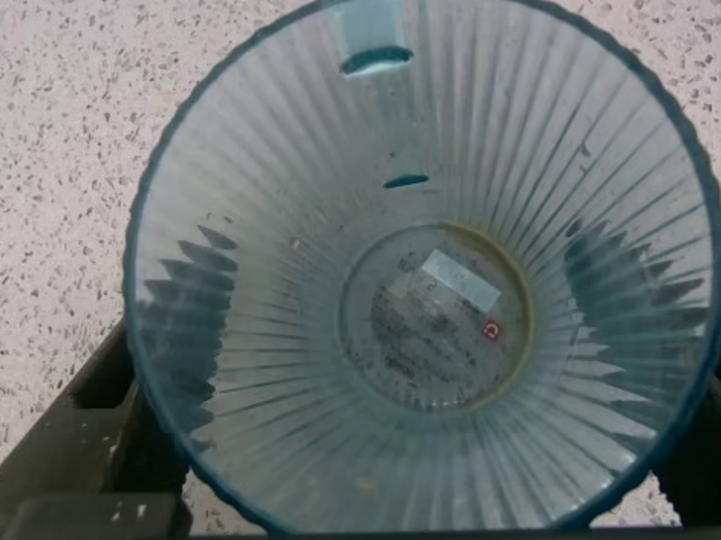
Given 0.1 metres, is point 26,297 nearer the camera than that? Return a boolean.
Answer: false
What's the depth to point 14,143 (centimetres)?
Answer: 22.2 centimetres
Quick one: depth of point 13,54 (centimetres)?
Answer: 23.3 centimetres
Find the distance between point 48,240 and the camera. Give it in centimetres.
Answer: 20.8 centimetres
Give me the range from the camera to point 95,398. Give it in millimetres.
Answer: 78 millimetres
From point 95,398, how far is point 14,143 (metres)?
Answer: 0.201 metres
